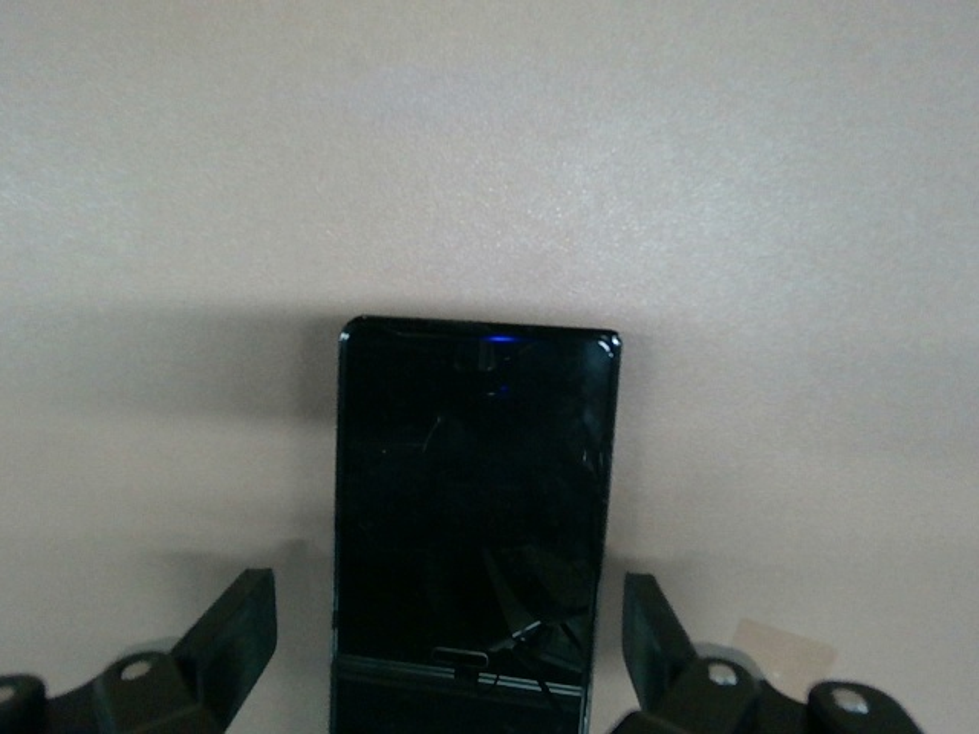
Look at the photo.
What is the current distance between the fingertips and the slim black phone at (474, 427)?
5.0 cm.
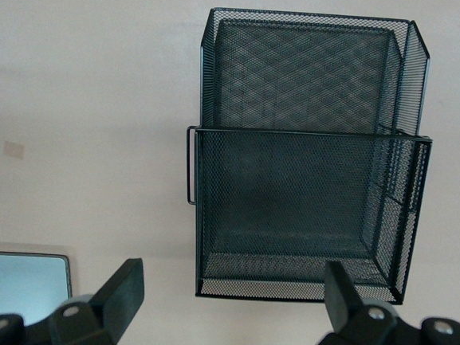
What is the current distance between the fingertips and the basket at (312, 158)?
32.7 cm.
